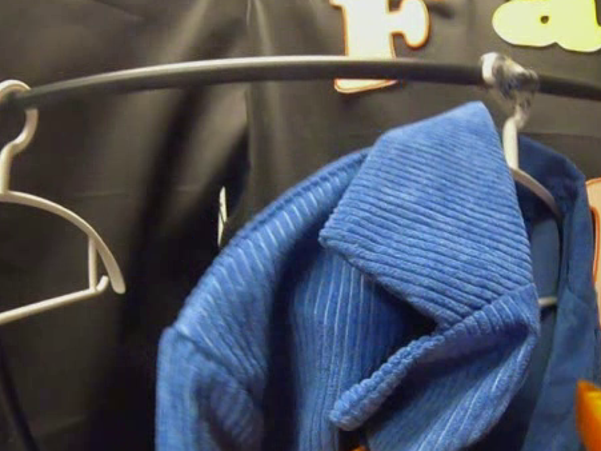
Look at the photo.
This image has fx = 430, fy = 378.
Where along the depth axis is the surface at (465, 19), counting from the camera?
0.694 metres

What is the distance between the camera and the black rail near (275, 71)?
0.244 metres

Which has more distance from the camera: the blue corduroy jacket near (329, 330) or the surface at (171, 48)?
the surface at (171, 48)

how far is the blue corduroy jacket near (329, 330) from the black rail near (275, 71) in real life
0.184 metres

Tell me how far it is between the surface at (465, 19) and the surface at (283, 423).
0.837 metres

